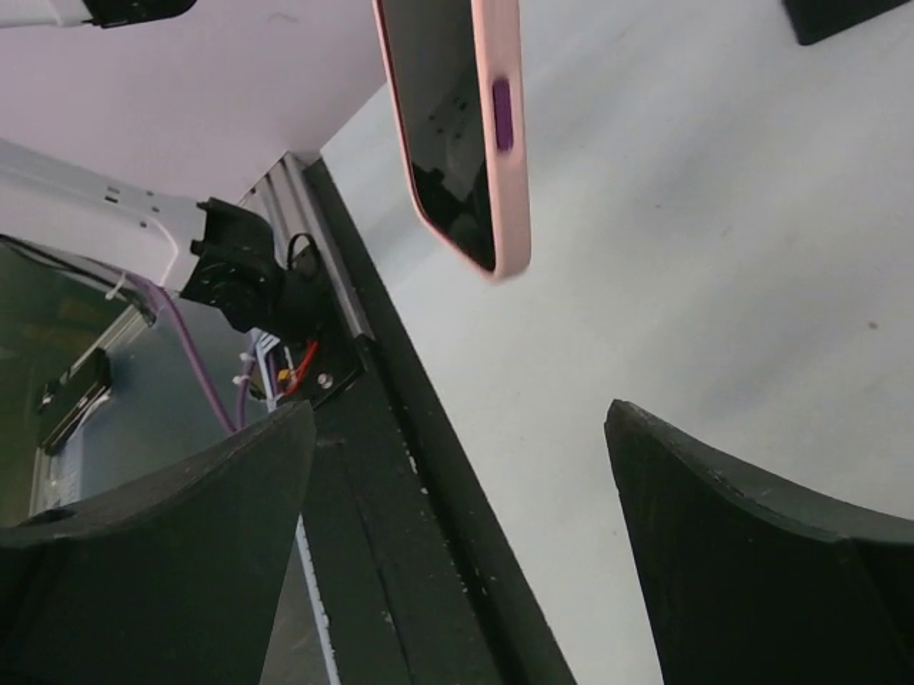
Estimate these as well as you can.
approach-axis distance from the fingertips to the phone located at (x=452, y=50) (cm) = 6
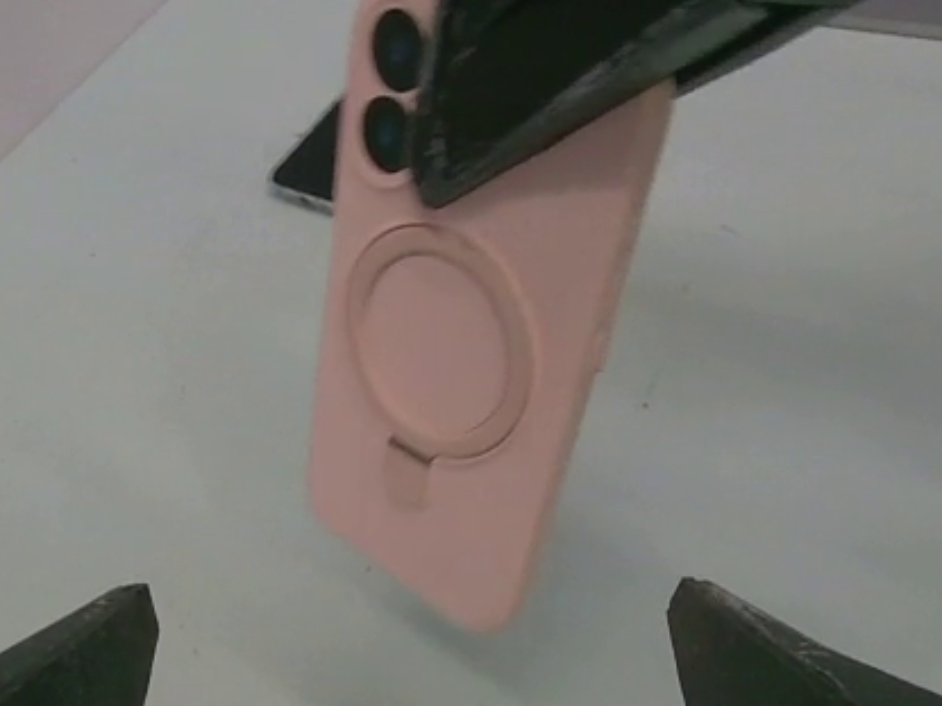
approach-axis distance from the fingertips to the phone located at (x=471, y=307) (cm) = 7
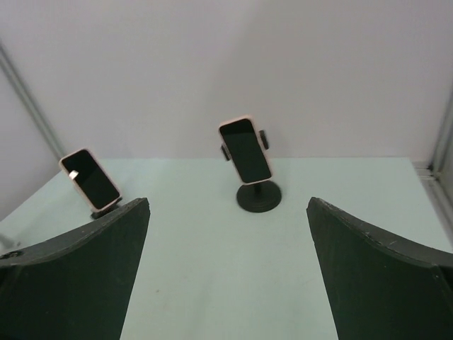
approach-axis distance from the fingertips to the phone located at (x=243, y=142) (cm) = 31
